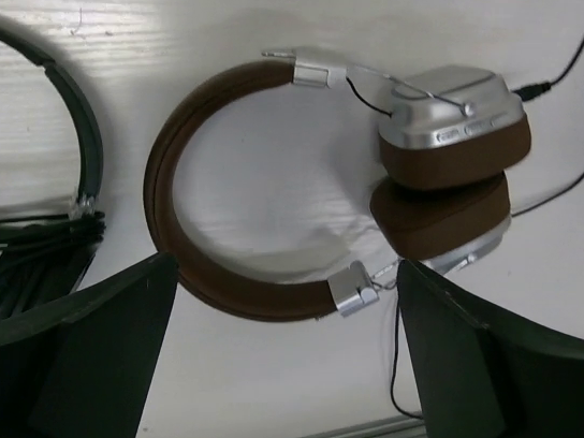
[INFO] the spot at <554, 296> depth: 35.7 centimeters
[INFO] nearer the camera, the spot at <433, 246> or the spot at <517, 283>: the spot at <433, 246>
[INFO] foreground pick, the spot at <28, 84> vs the spot at <304, 375>: the spot at <28, 84>
[INFO] nearest pick (the spot at <388, 185>, the spot at <28, 39>): the spot at <28, 39>
[INFO] the spot at <433, 246> distance from the spot at <517, 283>: 17.0 centimeters
